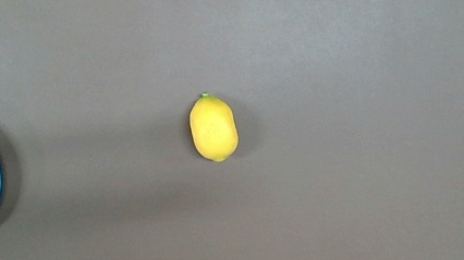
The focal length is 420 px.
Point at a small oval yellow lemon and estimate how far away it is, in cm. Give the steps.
Pixel: (214, 131)
Opposite edges: (205, 92), (221, 160)
Span in the image = sqrt((221 - 205)**2 + (160 - 92)**2) = 70 px
Actual span ~ 9.2 cm
Depth = focal length * actual span / span in the image = 420 * 9.2 / 70 = 55.2 cm
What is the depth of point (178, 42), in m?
0.572
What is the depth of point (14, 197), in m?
0.600
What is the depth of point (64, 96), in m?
0.579
